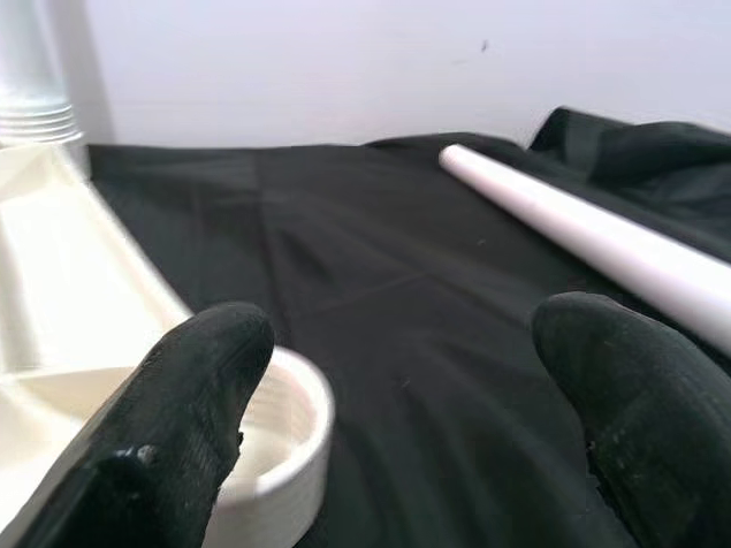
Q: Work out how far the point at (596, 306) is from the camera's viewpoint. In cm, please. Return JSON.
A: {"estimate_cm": 8.6}
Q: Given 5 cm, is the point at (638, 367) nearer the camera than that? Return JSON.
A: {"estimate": false}
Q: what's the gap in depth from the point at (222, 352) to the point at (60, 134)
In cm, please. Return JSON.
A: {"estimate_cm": 37.5}
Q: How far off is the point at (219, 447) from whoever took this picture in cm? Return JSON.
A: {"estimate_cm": 7.2}
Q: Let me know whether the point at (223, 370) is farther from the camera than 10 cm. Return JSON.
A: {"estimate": false}
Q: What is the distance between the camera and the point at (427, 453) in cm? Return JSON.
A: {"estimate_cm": 20.8}
